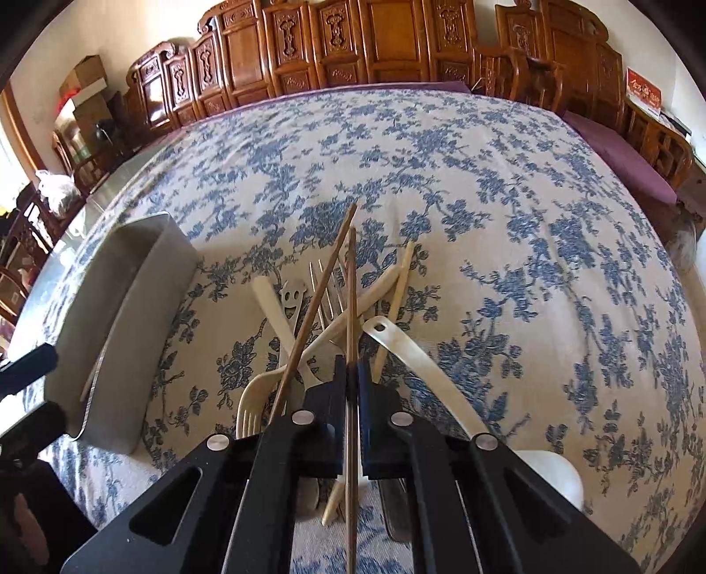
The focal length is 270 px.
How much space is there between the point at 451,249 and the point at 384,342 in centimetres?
9.7

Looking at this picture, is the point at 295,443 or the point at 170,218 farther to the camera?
the point at 170,218

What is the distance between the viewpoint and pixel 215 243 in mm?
241

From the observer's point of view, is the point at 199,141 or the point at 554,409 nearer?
the point at 554,409

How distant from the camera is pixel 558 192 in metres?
0.221

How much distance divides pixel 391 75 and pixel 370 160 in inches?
39.10

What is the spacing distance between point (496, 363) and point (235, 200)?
30.0 centimetres

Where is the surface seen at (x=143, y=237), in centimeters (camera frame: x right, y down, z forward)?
(-22.6, -6.6, 22.6)

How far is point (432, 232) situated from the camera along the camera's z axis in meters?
0.207

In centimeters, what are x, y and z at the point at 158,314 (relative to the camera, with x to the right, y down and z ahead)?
(-15.4, 1.3, 17.7)

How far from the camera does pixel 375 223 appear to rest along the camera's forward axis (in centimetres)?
22.1

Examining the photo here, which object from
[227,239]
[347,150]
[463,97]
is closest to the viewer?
[227,239]

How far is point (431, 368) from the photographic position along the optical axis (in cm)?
13.5

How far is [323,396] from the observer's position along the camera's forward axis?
0.303ft

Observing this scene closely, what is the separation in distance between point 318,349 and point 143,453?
0.164m

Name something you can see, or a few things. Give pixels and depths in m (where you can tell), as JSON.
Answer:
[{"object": "tray", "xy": [146, 309], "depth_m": 0.164}, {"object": "cream fork", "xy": [256, 398], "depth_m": 0.145}, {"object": "brown chopstick", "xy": [352, 300]}, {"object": "white spoon", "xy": [411, 353], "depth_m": 0.140}]

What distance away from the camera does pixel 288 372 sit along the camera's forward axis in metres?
0.140

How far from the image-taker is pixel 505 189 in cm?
23.0
